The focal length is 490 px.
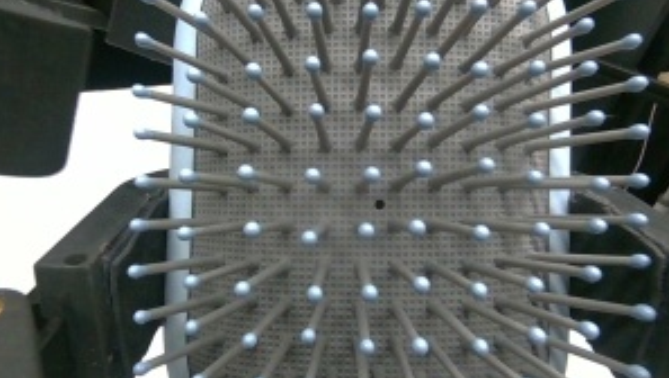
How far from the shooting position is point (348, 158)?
0.087 metres

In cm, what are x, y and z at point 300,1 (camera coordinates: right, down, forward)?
(-0.6, -3.4, 8.7)

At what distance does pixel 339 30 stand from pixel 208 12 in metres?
0.025

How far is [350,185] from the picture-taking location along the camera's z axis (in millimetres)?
87

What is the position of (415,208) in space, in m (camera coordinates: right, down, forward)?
(0.014, 0.003, 0.088)

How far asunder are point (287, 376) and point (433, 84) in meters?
0.057

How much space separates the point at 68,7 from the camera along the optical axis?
0.472 ft

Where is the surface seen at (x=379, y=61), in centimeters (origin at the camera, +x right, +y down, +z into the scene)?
(0.8, -2.2, 8.7)

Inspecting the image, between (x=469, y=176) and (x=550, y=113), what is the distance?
0.019m

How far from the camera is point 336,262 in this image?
0.282ft

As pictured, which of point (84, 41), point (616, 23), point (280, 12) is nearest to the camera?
point (84, 41)

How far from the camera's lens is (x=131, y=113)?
0.428 meters

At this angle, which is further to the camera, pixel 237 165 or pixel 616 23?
pixel 616 23

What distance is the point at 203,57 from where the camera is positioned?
3.46 inches

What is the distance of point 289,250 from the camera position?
8.5 centimetres

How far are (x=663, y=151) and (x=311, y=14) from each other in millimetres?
1683

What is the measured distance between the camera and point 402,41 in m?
0.082

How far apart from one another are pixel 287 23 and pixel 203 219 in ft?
0.120

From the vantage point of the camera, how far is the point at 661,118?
1454mm

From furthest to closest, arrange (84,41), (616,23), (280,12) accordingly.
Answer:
(616,23) > (280,12) > (84,41)

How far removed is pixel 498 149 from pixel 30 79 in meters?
0.074

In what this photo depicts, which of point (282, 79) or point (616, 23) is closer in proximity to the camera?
point (282, 79)

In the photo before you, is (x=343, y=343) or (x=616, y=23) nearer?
(x=343, y=343)
